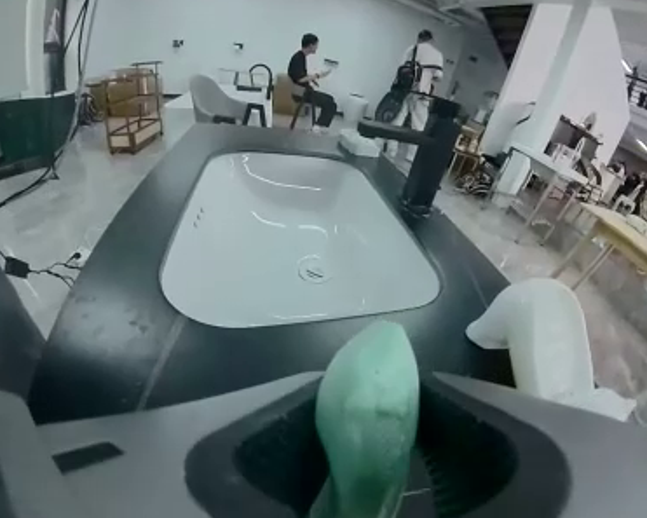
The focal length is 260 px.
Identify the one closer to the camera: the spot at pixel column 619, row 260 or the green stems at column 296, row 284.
Green stems not found
Guess how far the spot at pixel column 370, row 178 is from the lens. I need it in inches.
19.6 inches
